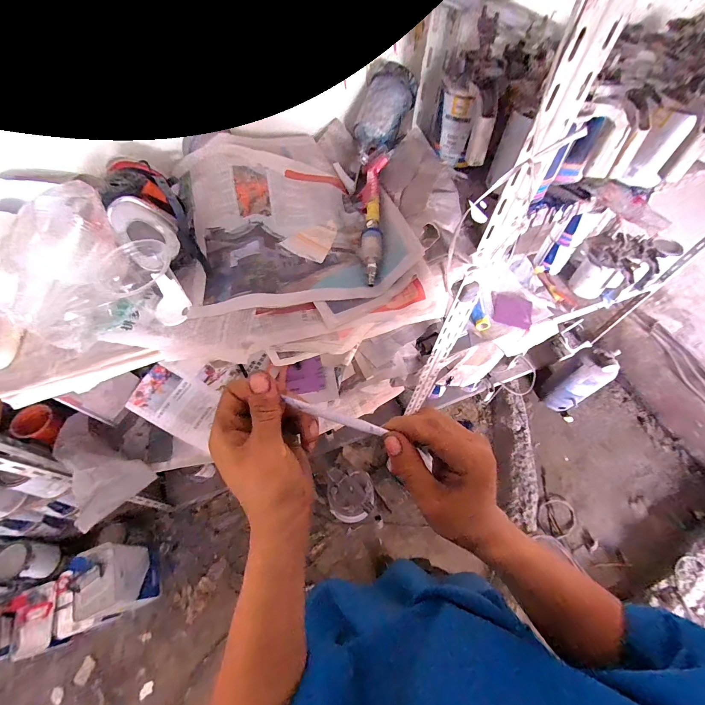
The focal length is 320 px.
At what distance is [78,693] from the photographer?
1069 mm

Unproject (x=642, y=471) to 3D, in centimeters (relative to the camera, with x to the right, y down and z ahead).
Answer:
(129.2, 53.0, 143.6)

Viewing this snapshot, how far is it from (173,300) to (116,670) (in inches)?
56.53

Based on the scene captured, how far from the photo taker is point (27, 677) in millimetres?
1102

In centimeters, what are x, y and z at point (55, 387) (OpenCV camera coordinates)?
(-42.0, 5.0, 45.7)

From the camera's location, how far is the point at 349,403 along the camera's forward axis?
0.983 m

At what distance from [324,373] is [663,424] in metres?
1.638

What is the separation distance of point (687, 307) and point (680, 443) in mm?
626

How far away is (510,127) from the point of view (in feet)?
1.738

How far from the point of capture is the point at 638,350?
147.7 cm

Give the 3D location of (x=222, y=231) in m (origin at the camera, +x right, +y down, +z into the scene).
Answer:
(-0.213, -0.199, 0.529)

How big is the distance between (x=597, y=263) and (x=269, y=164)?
3.470ft

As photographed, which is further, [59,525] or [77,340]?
[59,525]

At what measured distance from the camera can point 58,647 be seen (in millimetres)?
1076

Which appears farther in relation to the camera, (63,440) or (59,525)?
(59,525)

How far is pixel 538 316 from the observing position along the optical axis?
1.115m

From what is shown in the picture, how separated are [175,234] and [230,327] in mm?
165

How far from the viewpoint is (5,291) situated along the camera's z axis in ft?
1.474

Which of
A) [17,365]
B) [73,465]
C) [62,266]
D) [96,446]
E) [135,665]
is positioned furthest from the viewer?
[135,665]

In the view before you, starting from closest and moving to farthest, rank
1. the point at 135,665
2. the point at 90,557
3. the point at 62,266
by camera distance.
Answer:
the point at 62,266, the point at 90,557, the point at 135,665

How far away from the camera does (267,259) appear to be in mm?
489

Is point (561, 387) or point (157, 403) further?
point (561, 387)

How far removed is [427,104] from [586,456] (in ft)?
5.272
